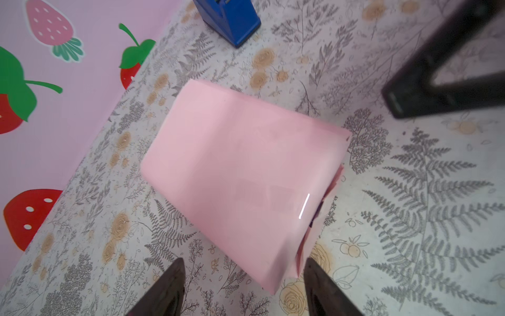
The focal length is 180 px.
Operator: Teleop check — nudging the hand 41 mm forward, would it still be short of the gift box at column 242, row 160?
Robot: yes
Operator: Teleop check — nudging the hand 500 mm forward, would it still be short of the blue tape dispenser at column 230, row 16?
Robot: no
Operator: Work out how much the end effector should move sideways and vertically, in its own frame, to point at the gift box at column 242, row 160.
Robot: left: 1 mm; up: 21 mm
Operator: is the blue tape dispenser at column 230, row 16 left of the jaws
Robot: yes
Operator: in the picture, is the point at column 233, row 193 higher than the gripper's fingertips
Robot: yes
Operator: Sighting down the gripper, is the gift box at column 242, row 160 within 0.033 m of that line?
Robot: yes
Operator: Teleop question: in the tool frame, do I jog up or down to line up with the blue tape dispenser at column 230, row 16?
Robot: up
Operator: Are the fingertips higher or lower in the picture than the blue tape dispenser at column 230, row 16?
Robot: lower
